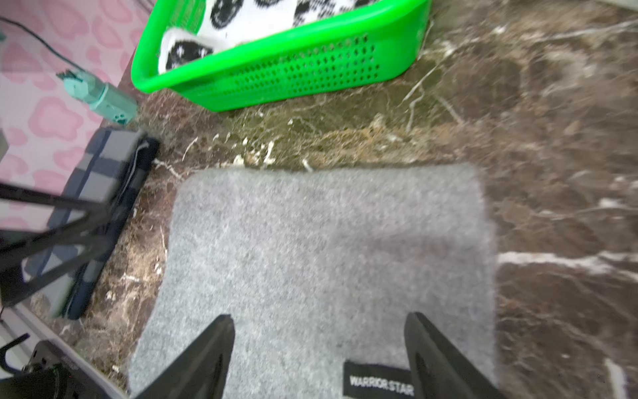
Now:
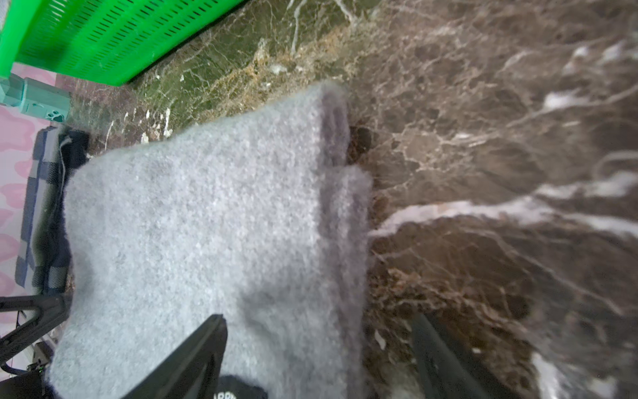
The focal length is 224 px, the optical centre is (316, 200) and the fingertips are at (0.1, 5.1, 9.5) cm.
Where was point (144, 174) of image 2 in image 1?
[295, 195]
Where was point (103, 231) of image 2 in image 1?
[219, 233]
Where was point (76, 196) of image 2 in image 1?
[190, 199]
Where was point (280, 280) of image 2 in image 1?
[451, 286]
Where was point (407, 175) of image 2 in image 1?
[506, 230]
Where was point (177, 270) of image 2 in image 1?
[329, 273]
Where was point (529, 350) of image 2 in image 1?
[603, 356]
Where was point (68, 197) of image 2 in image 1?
[179, 198]
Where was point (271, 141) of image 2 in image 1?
[441, 195]
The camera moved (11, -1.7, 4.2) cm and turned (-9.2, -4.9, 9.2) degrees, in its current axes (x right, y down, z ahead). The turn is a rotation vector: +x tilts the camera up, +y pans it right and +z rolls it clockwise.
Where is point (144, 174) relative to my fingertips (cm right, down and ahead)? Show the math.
Match in image 1: (295, 195)
Lens distortion: small
Without the rotation = (295, 195) rotated by (9.2, 4.9, -9.2) degrees = (311, 161)
Parallax in x = 311 - 144 = 167 px
Pixels from centre = 311 - 316 = -5 px
Depth = (focal length * move right - pixels from centre * move ahead) / parallax = (224 * 11 - (-5) * 4.2) / 167 = (2464 - (-21)) / 167 = 2485 / 167 = 14.9 cm
Right of the camera = (x - centre x) * depth / focal length = (144 - 316) * 14.9 / 224 = -11.4 cm
Down from the camera = (y - centre y) * depth / focal length = (174 - 200) * 14.9 / 224 = -1.7 cm
Offset = (right, down, depth) - fingertips = (-11.4, -1.7, 14.9) - (0.1, 5.1, 9.5) = (-11.5, -6.8, 5.4) cm
If I closed now, would that point be between the fingertips? no
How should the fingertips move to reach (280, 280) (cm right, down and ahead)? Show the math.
Match in image 1: (451, 286)
Lens distortion: small
Without the rotation = (451, 286) rotated by (9.2, 4.9, -9.2) degrees = (482, 227)
Parallax in x = 482 - 280 = 202 px
Pixels from centre = 482 - 316 = 166 px
Depth = (focal length * move right - pixels from centre * move ahead) / parallax = (224 * 11 - 166 * 4.2) / 202 = (2464 - 697.2) / 202 = 1766.8 / 202 = 8.7 cm
Right of the camera ~ -1.4 cm
Down from the camera ~ 2.9 cm
Offset = (right, down, depth) - fingertips = (-1.4, 2.9, 8.7) - (0.1, 5.1, 9.5) = (-1.5, -2.2, -0.8) cm
If I closed now, would that point be between the fingertips? no
